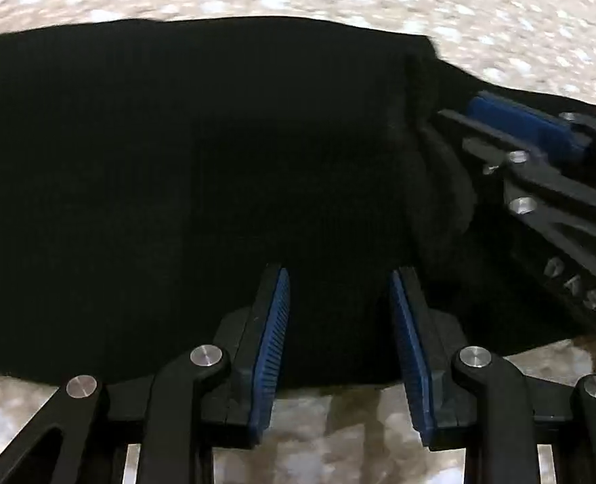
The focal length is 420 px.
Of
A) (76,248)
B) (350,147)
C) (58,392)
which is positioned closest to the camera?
(58,392)

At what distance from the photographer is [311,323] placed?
0.142m

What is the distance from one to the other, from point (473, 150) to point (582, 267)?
7.2 cm

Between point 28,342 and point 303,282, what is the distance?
10.1cm

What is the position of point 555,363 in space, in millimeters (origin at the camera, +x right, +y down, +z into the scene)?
(119, 62, 166)

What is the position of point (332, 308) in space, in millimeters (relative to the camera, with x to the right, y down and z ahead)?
(12, 23, 144)

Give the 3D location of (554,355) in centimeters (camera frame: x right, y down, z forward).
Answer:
(11.9, 5.8, 16.7)

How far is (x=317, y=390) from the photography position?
145 mm

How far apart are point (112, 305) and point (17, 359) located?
43mm

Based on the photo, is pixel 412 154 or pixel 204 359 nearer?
pixel 204 359

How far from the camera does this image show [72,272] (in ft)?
0.421

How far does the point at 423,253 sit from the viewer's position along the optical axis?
15.1 cm

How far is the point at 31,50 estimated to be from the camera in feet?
0.453

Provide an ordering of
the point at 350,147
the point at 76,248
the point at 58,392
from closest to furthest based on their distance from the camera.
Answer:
the point at 58,392 → the point at 76,248 → the point at 350,147

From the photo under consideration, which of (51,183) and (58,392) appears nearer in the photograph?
(58,392)

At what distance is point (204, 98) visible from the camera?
0.151 m

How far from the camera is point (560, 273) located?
0.099 meters

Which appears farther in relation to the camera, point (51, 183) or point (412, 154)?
point (412, 154)

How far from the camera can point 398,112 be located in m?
0.173

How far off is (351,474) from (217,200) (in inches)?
4.35

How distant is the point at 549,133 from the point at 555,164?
1.4 cm

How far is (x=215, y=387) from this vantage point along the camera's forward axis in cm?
7.8

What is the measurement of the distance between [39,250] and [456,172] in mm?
161
